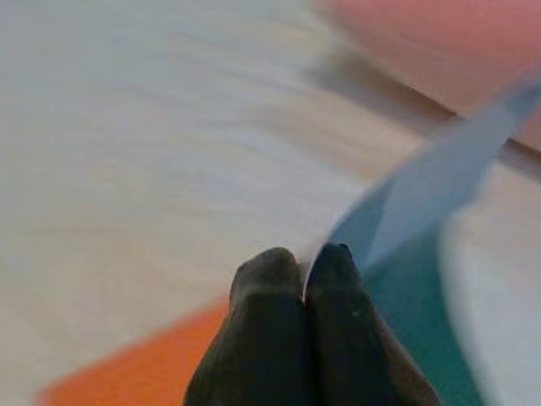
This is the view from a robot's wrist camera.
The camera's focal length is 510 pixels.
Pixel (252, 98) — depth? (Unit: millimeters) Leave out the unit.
492
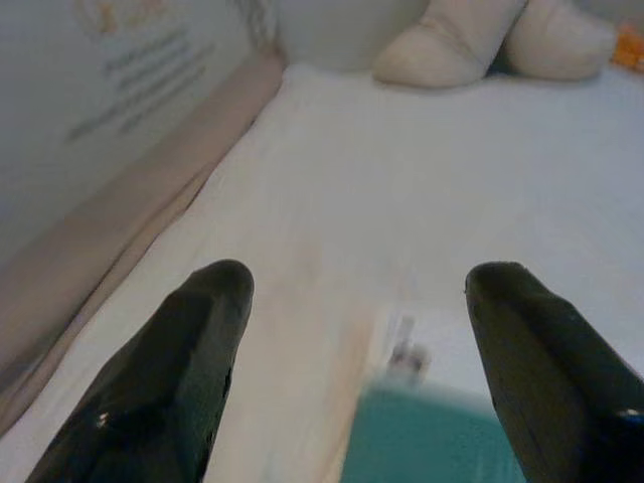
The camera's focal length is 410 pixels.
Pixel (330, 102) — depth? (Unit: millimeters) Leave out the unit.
846
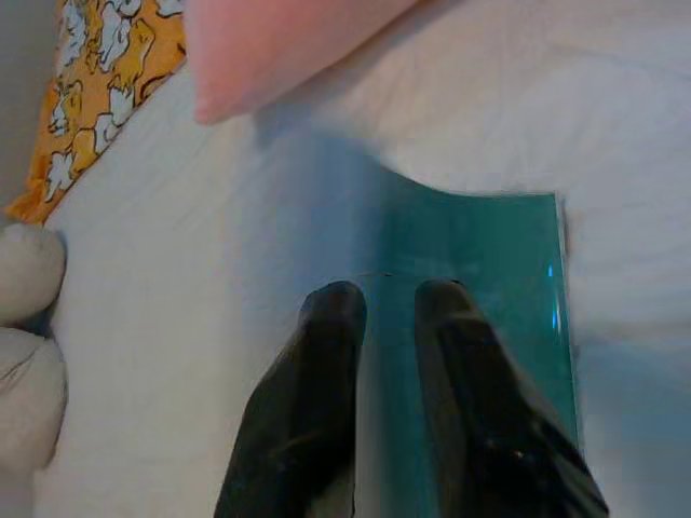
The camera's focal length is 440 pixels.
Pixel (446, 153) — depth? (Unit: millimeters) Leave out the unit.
331
